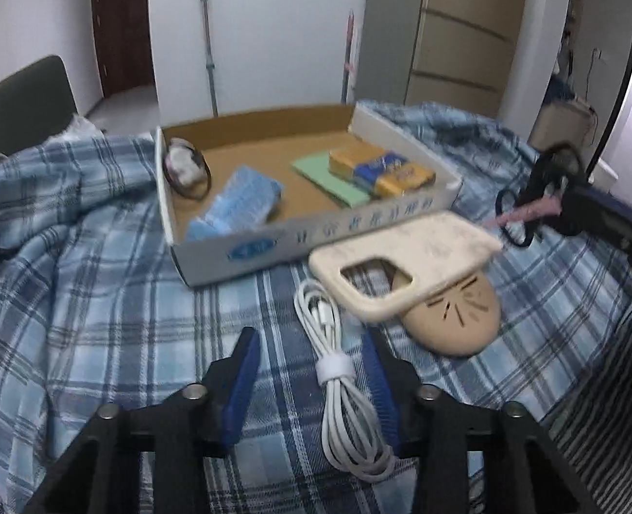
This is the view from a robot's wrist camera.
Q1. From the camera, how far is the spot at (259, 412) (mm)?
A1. Close to 137 mm.

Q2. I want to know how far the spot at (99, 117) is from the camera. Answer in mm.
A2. 2267 mm or so.

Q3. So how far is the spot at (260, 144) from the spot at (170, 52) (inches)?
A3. It comes to 43.5 in.

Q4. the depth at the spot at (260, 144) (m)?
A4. Close to 0.315 m.

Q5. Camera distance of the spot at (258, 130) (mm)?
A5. I'd estimate 309 mm.

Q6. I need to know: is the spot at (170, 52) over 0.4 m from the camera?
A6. Yes.

